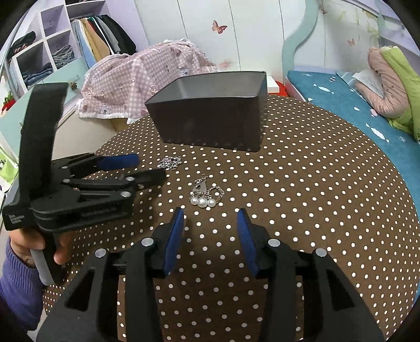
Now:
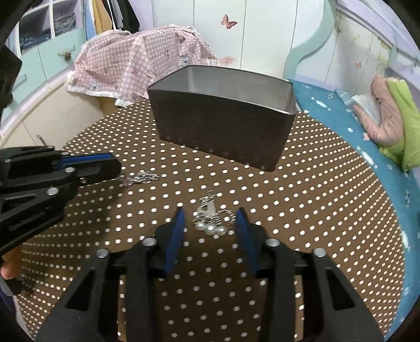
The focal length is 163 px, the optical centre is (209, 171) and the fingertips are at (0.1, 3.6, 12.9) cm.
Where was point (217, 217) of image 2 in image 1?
[208, 193]
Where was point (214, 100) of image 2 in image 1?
[203, 102]
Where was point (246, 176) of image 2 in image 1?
[234, 158]
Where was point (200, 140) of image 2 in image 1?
[194, 137]
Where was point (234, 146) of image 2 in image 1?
[222, 137]
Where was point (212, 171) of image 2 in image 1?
[205, 159]
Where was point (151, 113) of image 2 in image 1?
[154, 124]
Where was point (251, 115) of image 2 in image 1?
[232, 107]
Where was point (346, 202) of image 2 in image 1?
[343, 176]
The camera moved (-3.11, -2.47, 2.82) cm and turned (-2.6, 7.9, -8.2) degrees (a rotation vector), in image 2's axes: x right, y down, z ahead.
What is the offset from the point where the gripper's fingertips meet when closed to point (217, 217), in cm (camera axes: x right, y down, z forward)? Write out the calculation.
In image 1: (208, 193)
Lens distortion: small
With the camera's turn undone = (208, 193) rotated by (2.6, -7.9, 8.2) degrees = (183, 184)
Disparity in x = 183 - 217 = -34 px
Pixels from centre = 183 - 209 = -26 px
Depth = (focal length * move right - pixels from centre * move ahead) / disparity = (163 * (-3.11) - (-26) * 2.82) / (-34) = (-506.93 - (-73.32)) / (-34) = -433.61 / (-34) = 12.8 cm
Right of the camera = (x - centre x) * depth / focal length = (217 - 209) * 12.8 / 163 = 0.6 cm
Down from the camera = (y - centre y) * depth / focal length = (217 - 171) * 12.8 / 163 = 3.6 cm
From the fingertips = (right, down, depth) - fingertips = (0.6, 3.6, 12.8) - (0.1, 3.6, 12.9) = (0.5, 0.0, -0.1) cm
Is that point where the fingertips would close? yes
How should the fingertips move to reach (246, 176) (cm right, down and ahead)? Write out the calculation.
In image 1: (234, 158)
Lens distortion: small
With the camera's turn undone = (234, 158) rotated by (2.6, -7.9, 8.2) degrees = (214, 153)
Disparity in x = 214 - 246 = -32 px
Pixels from centre = 214 - 209 = 5 px
Depth = (focal length * move right - pixels from centre * move ahead) / disparity = (163 * (-3.11) - 5 * 2.82) / (-32) = (-506.93 - 14.1) / (-32) = -521.03 / (-32) = 16.3 cm
Right of the camera = (x - centre x) * depth / focal length = (246 - 209) * 16.3 / 163 = 3.7 cm
Down from the camera = (y - centre y) * depth / focal length = (176 - 171) * 16.3 / 163 = 0.5 cm
From the fingertips = (right, down, depth) - fingertips = (3.7, 0.5, 16.3) - (0.1, 3.6, 12.9) = (3.6, -3.1, 3.4) cm
Is that point where the fingertips would close? no
